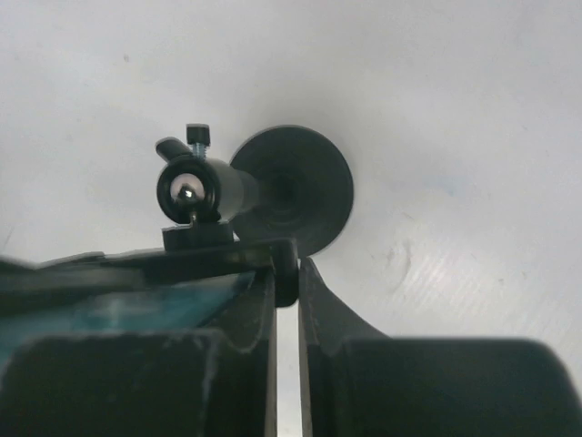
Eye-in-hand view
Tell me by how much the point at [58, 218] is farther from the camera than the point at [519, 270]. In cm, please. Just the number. 9.1
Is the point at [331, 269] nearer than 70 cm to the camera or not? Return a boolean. True
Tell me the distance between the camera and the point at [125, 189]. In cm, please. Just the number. 34.0
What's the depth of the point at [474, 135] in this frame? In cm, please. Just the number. 27.2
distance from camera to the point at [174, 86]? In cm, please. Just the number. 32.6
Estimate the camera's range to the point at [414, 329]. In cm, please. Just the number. 28.6
